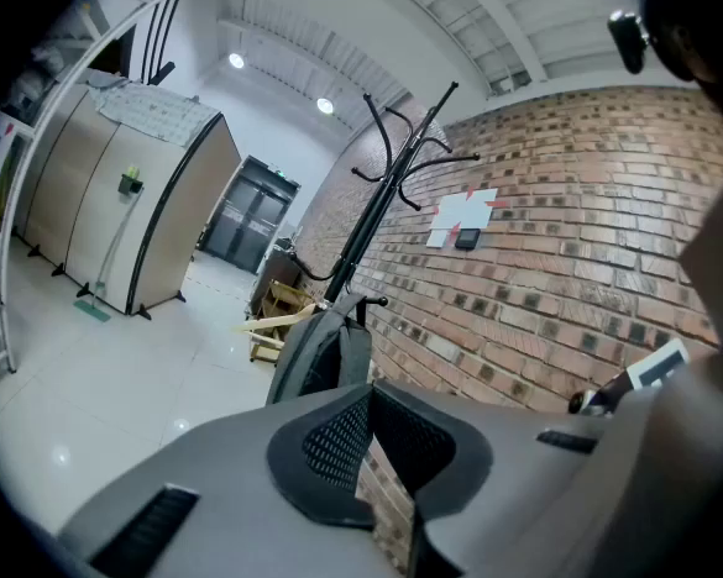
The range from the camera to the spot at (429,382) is 0.544 m.
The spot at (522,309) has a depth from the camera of 0.408 m.
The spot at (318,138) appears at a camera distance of 4.391 m.
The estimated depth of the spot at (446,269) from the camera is 0.665 m.
